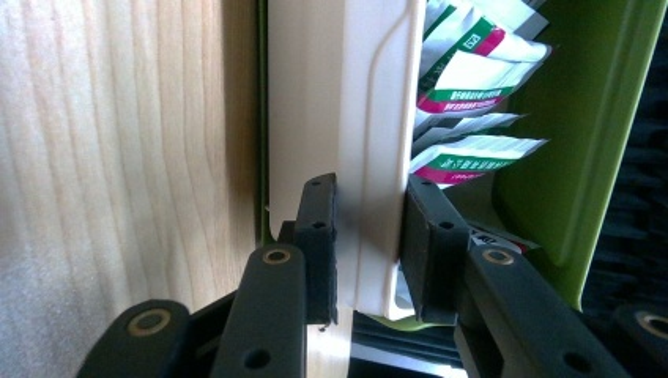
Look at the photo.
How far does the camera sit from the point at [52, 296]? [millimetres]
About 67 millimetres.

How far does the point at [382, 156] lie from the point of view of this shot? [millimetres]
About 90 millimetres.

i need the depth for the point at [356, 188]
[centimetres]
About 9.5 centimetres.

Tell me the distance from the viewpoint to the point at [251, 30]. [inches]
About 5.0 inches.

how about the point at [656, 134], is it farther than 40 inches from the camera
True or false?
True.

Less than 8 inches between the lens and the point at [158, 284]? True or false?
True.

